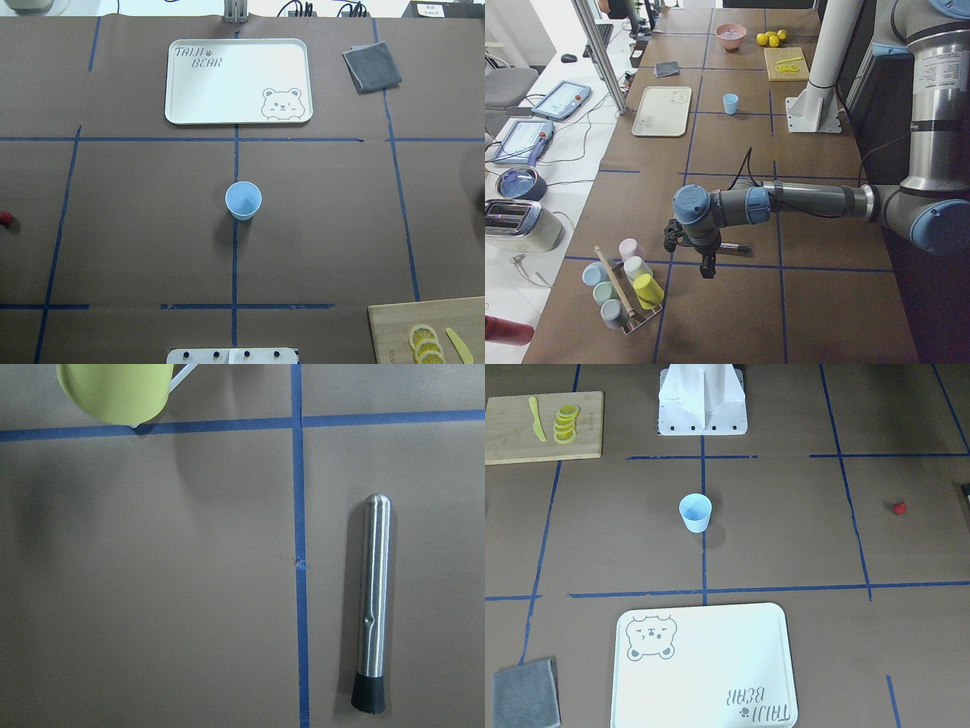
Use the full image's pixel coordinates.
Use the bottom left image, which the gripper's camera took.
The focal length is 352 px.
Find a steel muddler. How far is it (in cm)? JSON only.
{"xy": [373, 606], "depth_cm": 33.7}
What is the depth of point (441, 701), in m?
0.364
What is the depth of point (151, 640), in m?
0.354
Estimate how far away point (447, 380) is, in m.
0.327
